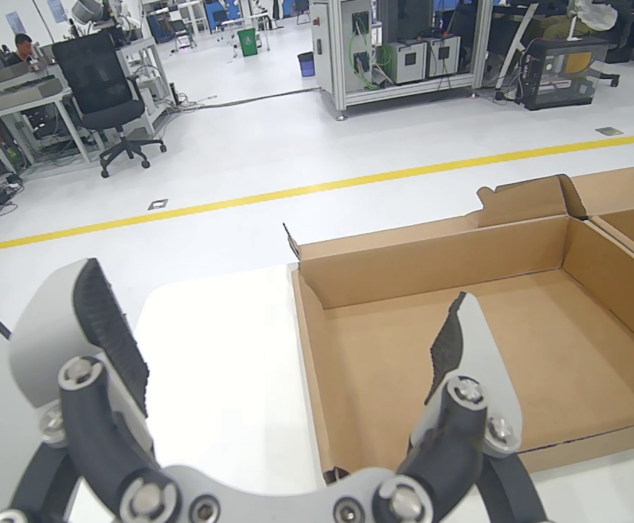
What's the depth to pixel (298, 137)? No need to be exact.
291 centimeters
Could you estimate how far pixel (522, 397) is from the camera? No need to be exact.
30 centimeters
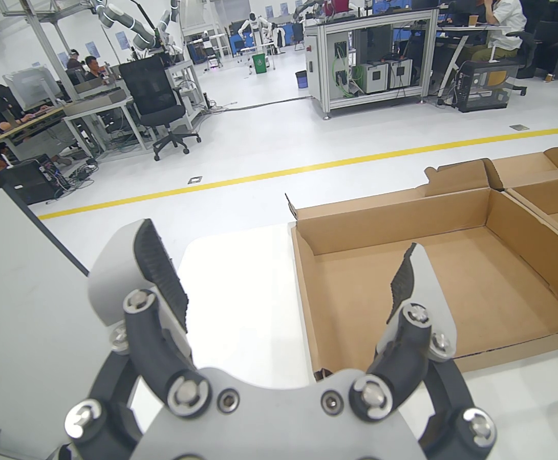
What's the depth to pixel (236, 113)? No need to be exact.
394 centimeters
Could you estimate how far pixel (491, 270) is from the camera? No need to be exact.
32 centimeters
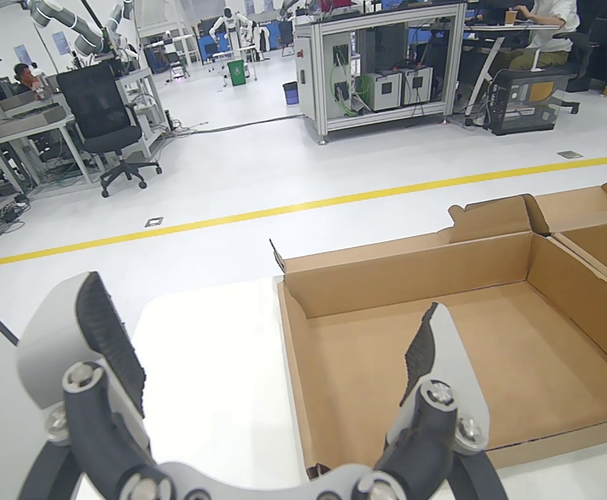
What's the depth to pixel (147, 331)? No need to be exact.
42 centimeters
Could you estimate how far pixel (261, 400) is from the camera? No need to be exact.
33 centimeters
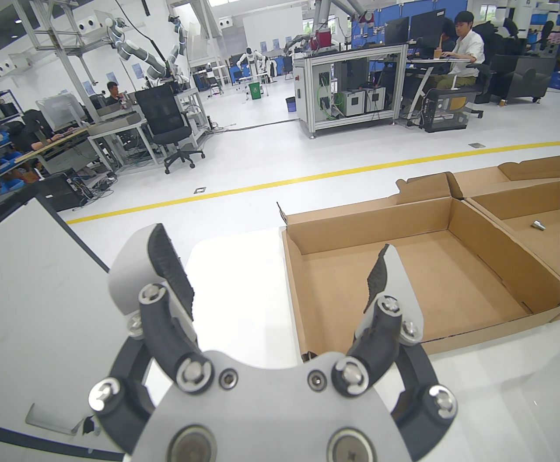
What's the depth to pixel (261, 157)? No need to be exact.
279 centimeters
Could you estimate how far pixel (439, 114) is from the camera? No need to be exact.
248 centimeters
